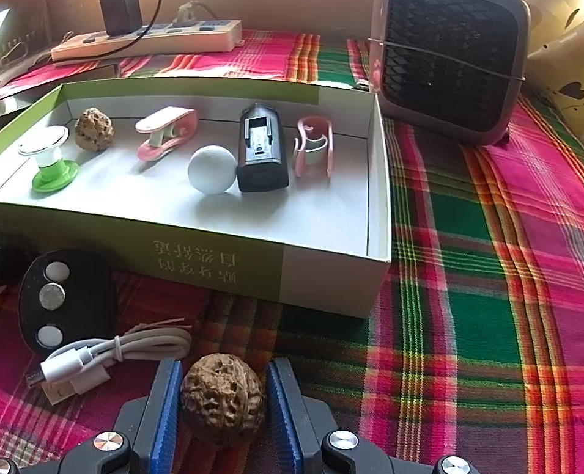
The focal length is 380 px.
camera range to the spot at column 399, row 344 - 0.14 meters
distance from the spot at column 112, row 395 to the spot at column 131, row 118 - 0.21 meters
more distant of the spot at column 462, row 352 / the spot at column 131, row 118 - the spot at column 131, row 118
the spot at column 528, row 250 camera distance - 0.19 meters
far object the spot at column 73, row 10 vs the spot at column 112, row 395 - the spot at column 73, row 10
the spot at column 40, row 425 ↔ the spot at column 73, row 10 distance - 0.68 meters
